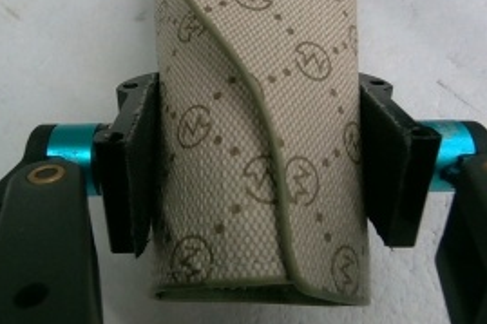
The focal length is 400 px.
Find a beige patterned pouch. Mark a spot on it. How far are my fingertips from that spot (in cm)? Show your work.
Where the fingertips would meet: pixel (249, 147), depth ≈ 11.2 cm
Beige patterned pouch: pixel (259, 227), depth ≈ 7.1 cm
Ahead = object depth - fingertip depth = 7.1 - 11.2 = -4.1 cm
Right of the fingertips ≈ -0.1 cm
Down from the fingertips ≈ 1.2 cm
Straight-line distance = √(ahead² + right² + down²) = √((-4.1)² + (-0.1)² + 1.2²) = 4.3 cm
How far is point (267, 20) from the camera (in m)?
0.081
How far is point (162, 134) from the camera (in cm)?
8.7
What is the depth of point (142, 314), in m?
0.100
